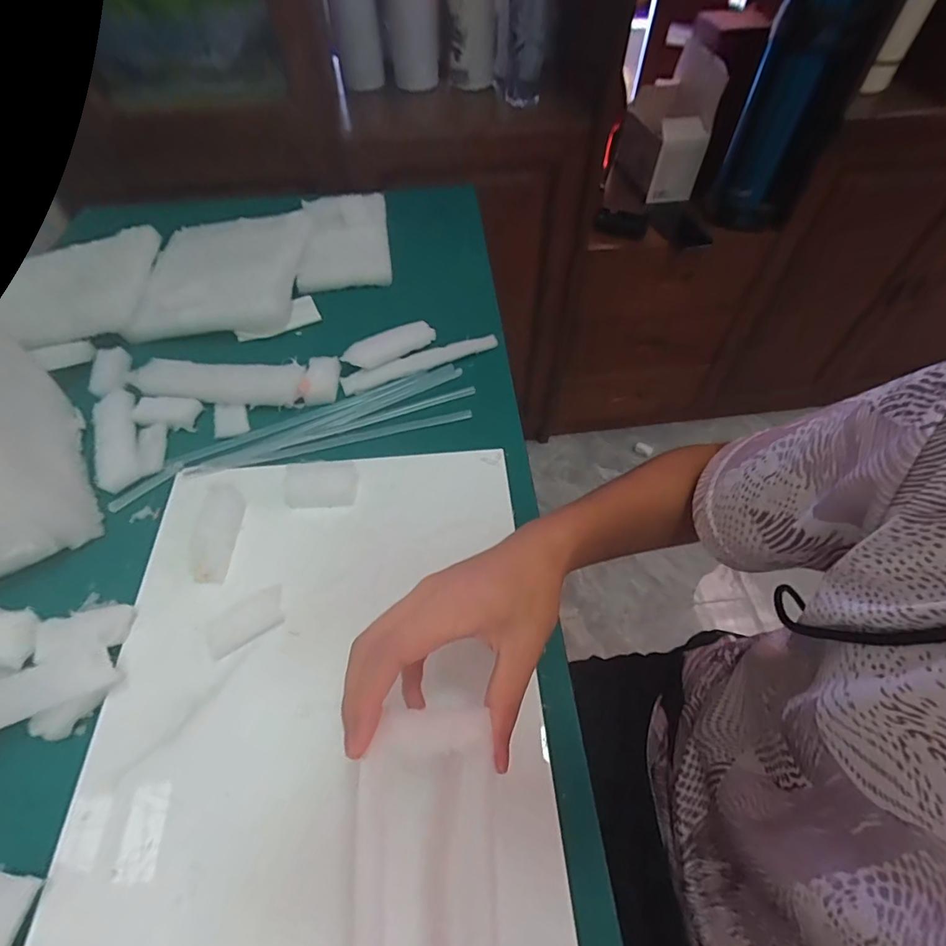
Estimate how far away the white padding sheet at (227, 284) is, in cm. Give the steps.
Opposite edges: (122, 334), (305, 214)
Physical size ≈ 26.5 cm
Size in pixels = √((305 − 122)² + (334 − 214)²) = 219 px
Focal length ≈ 490 px
Depth = focal length × physical size / size in pixels = 490 × 26.5 / 219 = 59.3 cm
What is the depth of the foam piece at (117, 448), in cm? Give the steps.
Opposite edges: (110, 392), (120, 492)
Physical size ≈ 9.6 cm
Size in pixels = √((120 − 110)² + (492 − 392)²) = 100 px
Depth = focal length × physical size / size in pixels = 490 × 9.6 / 100 = 47.0 cm
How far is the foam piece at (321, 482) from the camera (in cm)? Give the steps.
Opposite edges: (283, 486), (358, 483)
Physical size ≈ 6.7 cm
Size in pixels = √((358 − 283)² + (486 − 483)²) = 75 px
Depth = focal length × physical size / size in pixels = 490 × 6.7 / 75 = 43.8 cm
